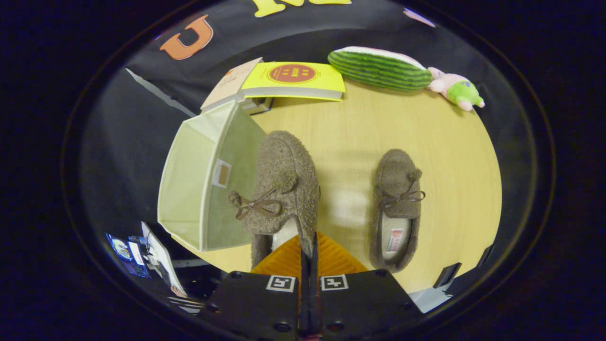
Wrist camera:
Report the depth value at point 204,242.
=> Depth: 14 cm.
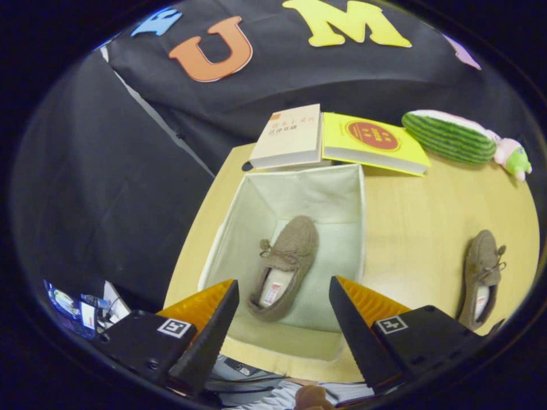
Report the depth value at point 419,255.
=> Depth: 24 cm.
